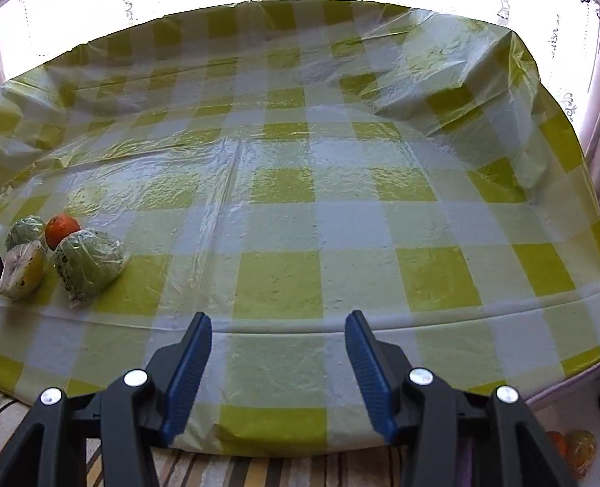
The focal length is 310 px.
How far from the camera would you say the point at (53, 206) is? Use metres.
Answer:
0.282 metres
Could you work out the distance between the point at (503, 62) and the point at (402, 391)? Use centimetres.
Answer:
36.7 centimetres
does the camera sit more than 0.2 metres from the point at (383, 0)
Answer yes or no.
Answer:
yes
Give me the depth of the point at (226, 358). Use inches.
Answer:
6.5 inches
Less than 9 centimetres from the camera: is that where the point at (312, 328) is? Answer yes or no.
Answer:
no
